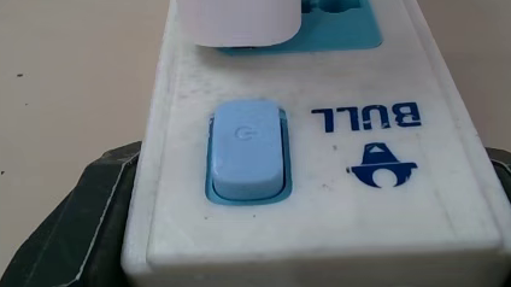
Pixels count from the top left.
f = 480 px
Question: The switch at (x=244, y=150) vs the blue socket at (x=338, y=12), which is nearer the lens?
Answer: switch

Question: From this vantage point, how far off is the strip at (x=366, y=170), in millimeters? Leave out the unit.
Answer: 71

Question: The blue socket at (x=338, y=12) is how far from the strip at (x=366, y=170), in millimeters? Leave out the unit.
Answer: 47

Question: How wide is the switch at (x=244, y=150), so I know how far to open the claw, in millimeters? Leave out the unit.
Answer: 12

